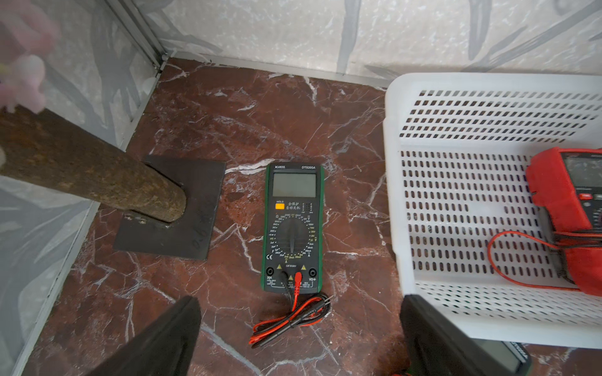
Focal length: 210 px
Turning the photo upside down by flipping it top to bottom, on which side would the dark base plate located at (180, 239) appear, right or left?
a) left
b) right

a

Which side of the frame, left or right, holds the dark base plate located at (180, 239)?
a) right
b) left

b

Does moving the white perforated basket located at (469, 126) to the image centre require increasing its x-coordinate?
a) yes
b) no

b

